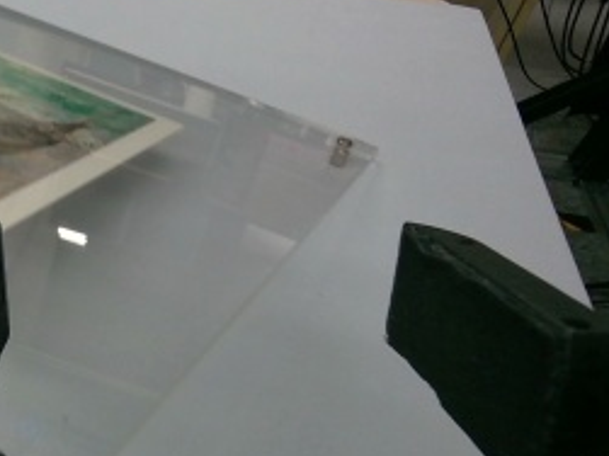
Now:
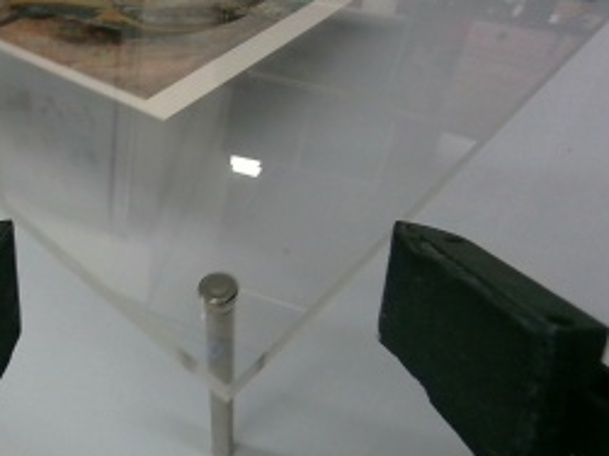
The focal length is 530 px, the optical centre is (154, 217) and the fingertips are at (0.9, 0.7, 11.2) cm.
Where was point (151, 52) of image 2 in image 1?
out of view
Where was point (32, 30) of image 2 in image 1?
out of view
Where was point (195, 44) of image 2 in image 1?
[6, 168]
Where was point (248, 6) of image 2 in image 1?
[64, 131]
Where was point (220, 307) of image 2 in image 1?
out of view
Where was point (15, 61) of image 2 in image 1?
out of view
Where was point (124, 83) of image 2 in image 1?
out of view
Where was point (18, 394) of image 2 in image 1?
out of view
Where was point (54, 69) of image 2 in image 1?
out of view
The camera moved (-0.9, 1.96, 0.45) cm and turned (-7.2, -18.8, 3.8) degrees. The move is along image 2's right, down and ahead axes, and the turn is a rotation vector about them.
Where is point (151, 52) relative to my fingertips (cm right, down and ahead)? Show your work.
Match in image 1: out of view, so can't triangulate
Depth by eye ~ 19.7 cm
Right of the camera = (x - centre x) * depth / focal length = (151 - 154) * 19.7 / 530 = -0.1 cm
Down from the camera = (y - centre y) * depth / focal length = (52 - 217) * 19.7 / 530 = -6.1 cm
From the fingertips = (right, down, depth) - fingertips = (-0.1, -6.1, 19.7) - (0.9, 0.7, 11.2) = (-1.0, -6.8, 8.5) cm
If I closed now, would that point be between the fingertips? no
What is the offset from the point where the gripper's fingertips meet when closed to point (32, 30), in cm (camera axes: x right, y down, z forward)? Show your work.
Match in image 1: out of view, so can't triangulate
Depth by eye ~ 22.2 cm
Right of the camera = (x - centre x) * depth / focal length = (32 - 154) * 22.2 / 530 = -5.1 cm
Down from the camera = (y - centre y) * depth / focal length = (30 - 217) * 22.2 / 530 = -7.8 cm
From the fingertips = (right, down, depth) - fingertips = (-5.1, -7.8, 22.2) - (0.9, 0.7, 11.2) = (-6.0, -8.5, 11.0) cm
If I closed now, would that point be between the fingertips? no
